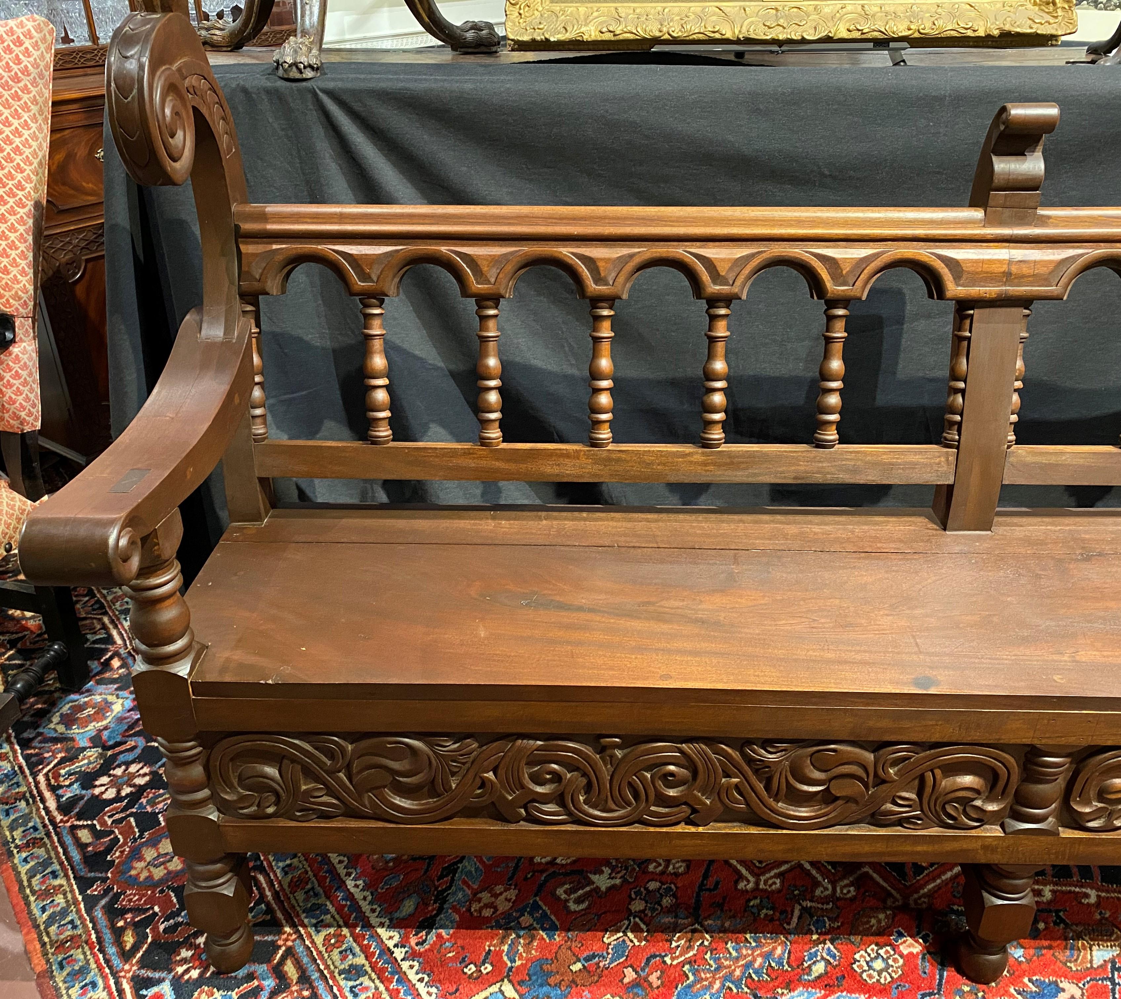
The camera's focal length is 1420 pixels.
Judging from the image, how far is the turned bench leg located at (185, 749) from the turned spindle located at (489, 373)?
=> 0.73 m.
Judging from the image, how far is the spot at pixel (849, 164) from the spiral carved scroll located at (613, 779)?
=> 1.09 m.
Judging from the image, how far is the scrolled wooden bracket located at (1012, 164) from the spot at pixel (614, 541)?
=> 0.82 m.
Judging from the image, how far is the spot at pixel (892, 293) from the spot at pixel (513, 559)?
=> 0.81 m.
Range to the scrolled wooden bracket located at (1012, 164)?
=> 2.07 m.
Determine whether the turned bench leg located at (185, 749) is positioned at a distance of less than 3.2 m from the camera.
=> Yes.
